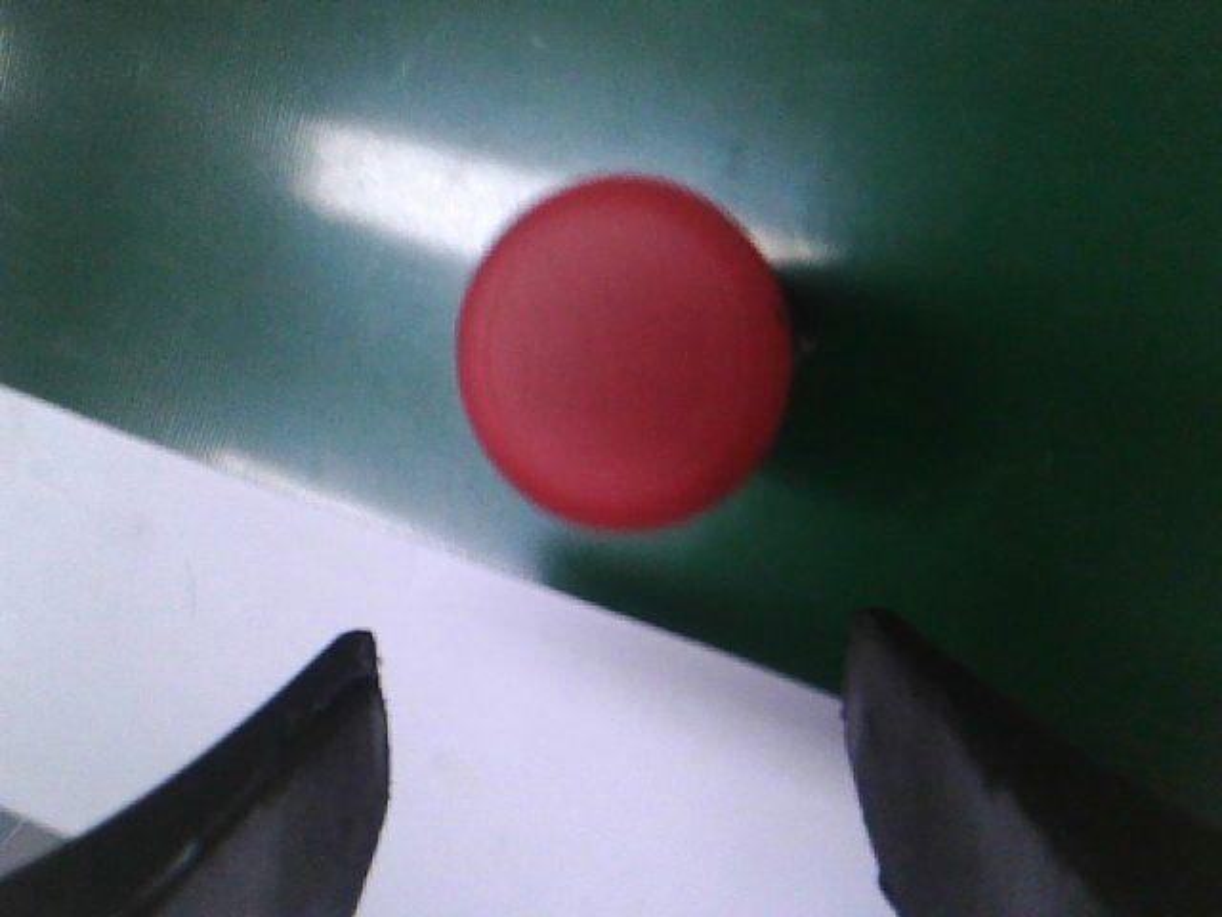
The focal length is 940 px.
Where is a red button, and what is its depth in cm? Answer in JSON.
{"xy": [625, 339], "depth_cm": 10.6}
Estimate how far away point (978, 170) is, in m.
0.16
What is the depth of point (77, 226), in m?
0.19
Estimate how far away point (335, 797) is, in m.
0.09
